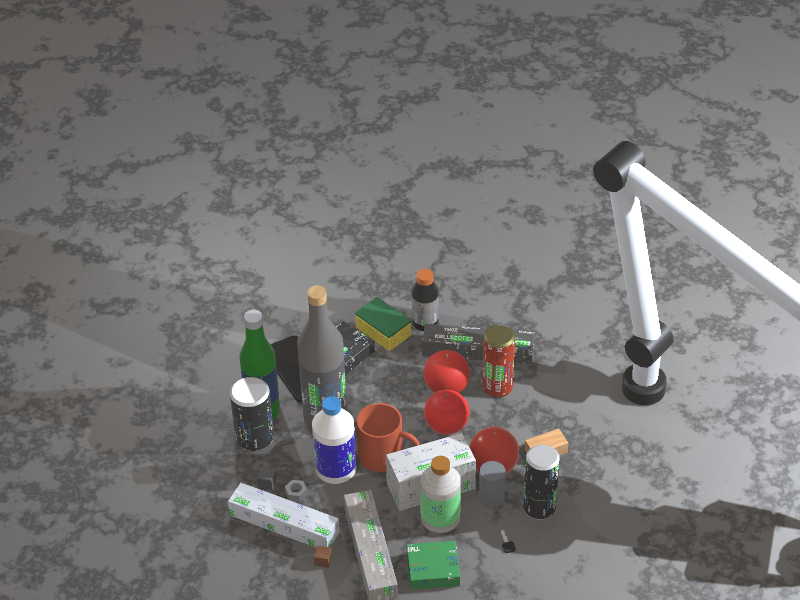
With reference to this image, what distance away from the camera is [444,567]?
2.739m

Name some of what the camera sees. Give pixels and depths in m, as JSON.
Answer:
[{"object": "sponge", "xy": [383, 323], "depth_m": 3.102}, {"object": "can", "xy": [498, 361], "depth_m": 2.956}]

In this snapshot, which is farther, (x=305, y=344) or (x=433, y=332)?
(x=433, y=332)

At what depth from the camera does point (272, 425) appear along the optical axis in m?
2.942

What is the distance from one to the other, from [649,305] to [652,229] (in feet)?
1.556

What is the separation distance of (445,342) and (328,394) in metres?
0.271

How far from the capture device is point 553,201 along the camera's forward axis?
3.387 metres

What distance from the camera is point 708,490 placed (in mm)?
2873

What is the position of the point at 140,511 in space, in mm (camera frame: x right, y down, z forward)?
(-428, 349, 2860)

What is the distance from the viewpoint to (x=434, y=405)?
292.9 cm

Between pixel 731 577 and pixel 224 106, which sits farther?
pixel 224 106

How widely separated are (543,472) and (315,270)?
72.2 cm

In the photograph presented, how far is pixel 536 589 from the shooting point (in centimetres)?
273.8

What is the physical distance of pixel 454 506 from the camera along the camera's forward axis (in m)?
2.784

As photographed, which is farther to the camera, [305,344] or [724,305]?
[724,305]

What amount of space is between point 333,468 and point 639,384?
1.820 feet

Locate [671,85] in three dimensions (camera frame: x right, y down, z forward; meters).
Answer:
(0.570, -0.450, 3.640)

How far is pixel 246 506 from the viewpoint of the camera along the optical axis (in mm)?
2816
